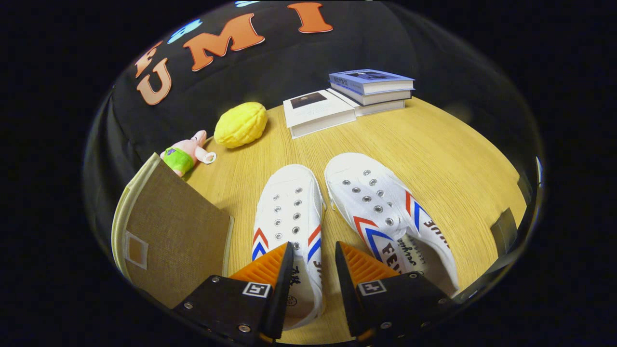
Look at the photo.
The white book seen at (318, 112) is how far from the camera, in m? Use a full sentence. From the lens, the white book seen at (318, 112) is about 0.34 m away.
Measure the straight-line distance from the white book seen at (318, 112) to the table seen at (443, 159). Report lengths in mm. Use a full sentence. As the crow flies, the white book seen at (318, 112) to the table seen at (443, 159) is 293 mm.
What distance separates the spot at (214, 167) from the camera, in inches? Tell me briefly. The spot at (214, 167) is at a depth of 15 in.
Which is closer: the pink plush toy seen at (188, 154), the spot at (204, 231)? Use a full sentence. Between the pink plush toy seen at (188, 154) and the spot at (204, 231), the one more in the foreground is the spot at (204, 231).
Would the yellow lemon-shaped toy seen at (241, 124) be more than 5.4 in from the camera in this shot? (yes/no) yes
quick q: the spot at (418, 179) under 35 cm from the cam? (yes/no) yes
